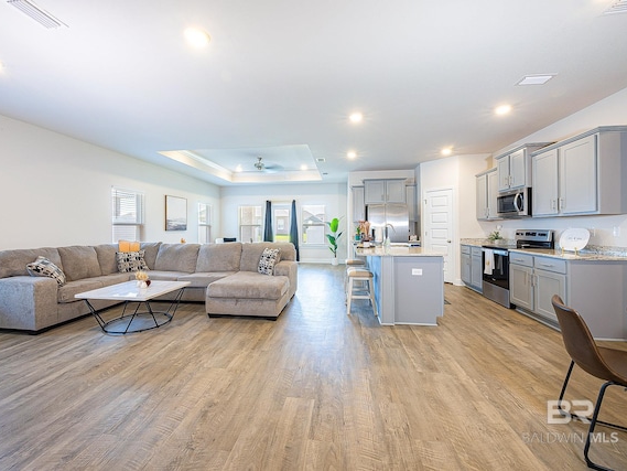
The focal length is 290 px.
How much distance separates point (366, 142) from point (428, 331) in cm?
315

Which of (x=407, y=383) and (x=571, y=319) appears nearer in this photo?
(x=571, y=319)

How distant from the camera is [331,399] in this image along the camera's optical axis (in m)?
2.02

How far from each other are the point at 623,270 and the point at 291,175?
7.22m

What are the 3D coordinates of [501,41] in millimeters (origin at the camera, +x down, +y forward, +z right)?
(-1499, 2296, 1446)

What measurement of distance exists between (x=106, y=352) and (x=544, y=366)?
3997 millimetres

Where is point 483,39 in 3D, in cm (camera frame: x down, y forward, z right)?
(-150, 226, 129)

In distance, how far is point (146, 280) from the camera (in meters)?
3.53

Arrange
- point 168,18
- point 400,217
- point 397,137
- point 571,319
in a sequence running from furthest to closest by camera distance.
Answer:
point 400,217, point 397,137, point 168,18, point 571,319

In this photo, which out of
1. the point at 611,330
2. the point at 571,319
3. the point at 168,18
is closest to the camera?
the point at 571,319

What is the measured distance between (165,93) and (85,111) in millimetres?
1284

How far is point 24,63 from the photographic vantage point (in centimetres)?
238

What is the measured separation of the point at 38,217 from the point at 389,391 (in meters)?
4.99

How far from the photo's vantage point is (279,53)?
93.0 inches

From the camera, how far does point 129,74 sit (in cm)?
262

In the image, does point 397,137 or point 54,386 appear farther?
point 397,137

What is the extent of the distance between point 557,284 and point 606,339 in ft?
2.23

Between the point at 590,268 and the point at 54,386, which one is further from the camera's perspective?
the point at 590,268

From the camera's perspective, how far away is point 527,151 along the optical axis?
426 centimetres

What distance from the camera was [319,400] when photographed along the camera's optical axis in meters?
2.00

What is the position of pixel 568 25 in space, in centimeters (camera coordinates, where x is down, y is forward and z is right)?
(-150, 215, 182)

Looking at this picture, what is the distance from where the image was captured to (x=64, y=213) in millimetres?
4318

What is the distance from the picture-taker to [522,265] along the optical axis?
159 inches
